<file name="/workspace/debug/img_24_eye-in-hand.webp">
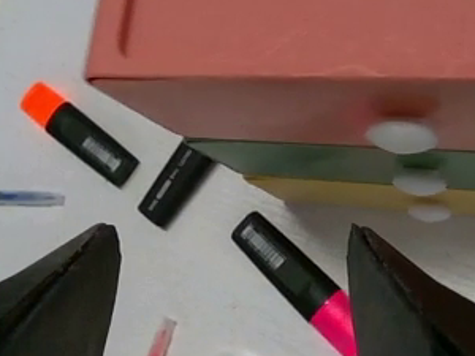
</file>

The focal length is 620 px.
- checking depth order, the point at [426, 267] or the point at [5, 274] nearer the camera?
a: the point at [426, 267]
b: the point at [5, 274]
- a
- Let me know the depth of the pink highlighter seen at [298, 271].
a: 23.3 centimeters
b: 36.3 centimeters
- b
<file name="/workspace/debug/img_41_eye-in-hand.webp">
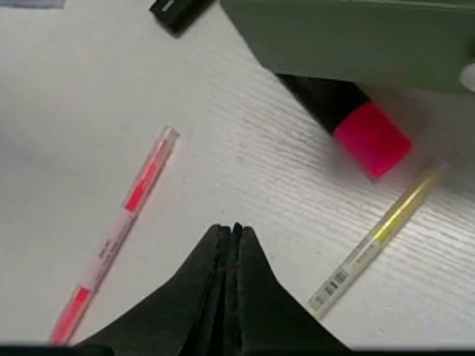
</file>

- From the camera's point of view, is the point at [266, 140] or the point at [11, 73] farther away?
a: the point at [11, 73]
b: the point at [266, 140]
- a
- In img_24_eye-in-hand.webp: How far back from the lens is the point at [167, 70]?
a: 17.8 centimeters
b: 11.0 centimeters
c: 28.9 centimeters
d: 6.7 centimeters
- a
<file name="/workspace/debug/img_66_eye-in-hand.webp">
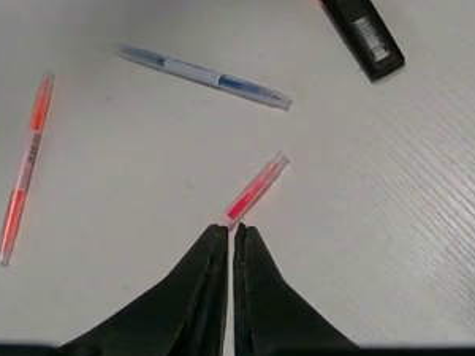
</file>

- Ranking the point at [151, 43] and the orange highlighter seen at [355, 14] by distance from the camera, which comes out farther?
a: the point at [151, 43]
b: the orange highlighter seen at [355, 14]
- a
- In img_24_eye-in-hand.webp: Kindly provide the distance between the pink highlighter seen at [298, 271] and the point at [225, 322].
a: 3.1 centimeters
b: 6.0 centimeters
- b
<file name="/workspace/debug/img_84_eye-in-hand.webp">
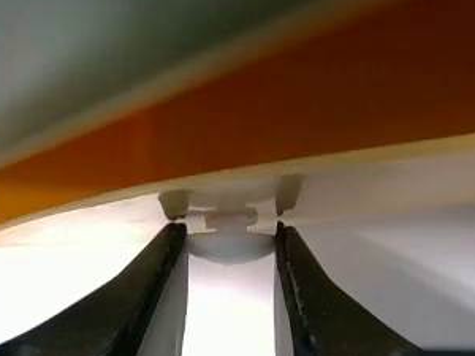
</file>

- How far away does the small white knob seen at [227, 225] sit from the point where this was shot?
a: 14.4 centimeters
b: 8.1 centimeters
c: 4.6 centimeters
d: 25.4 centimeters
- a
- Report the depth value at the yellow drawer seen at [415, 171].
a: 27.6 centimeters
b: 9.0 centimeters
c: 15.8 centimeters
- b
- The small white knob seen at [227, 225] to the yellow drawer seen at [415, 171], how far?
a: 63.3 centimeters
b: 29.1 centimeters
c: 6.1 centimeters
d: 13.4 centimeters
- c
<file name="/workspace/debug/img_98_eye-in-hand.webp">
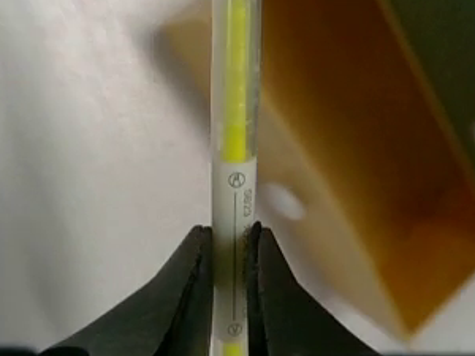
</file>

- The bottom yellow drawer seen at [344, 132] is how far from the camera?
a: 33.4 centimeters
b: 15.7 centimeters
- a
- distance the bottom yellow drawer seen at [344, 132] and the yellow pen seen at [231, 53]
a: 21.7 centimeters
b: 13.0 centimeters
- a
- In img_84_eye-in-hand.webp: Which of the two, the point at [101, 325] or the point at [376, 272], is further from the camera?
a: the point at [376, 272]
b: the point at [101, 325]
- a
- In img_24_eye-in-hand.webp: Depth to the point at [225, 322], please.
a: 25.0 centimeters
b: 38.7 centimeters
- b
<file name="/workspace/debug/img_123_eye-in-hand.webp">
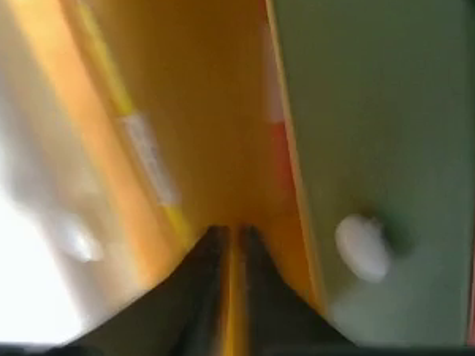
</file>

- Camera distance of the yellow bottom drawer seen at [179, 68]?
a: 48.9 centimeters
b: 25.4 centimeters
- b
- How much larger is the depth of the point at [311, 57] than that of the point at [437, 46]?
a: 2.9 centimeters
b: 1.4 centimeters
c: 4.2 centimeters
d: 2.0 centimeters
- c
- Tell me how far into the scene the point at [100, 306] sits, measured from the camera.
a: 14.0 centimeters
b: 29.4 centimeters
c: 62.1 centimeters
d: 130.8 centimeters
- b
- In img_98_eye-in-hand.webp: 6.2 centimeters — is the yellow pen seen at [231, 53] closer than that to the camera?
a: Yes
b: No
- b
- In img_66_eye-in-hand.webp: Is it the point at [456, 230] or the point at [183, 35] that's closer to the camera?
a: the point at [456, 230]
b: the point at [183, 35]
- a
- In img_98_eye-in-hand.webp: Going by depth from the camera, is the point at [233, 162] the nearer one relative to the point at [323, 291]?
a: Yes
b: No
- a
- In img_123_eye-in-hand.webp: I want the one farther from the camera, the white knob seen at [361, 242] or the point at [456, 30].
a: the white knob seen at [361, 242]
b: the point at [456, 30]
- a
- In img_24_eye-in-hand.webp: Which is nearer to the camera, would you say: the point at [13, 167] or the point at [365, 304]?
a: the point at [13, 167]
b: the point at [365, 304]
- b
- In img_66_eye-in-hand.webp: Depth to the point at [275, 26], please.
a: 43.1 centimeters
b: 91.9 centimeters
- a
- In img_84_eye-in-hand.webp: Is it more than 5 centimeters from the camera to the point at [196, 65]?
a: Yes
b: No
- a
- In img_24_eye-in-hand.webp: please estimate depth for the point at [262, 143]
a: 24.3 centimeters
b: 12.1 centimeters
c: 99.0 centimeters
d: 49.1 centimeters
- a
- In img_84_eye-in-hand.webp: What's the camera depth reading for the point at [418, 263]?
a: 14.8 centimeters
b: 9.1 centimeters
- a
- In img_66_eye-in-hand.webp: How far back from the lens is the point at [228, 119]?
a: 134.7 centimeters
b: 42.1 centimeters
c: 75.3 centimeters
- b
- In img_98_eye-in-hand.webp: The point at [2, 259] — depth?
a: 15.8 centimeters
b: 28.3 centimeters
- b
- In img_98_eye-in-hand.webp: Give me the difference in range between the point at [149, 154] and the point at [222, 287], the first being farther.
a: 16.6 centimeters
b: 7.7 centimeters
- a
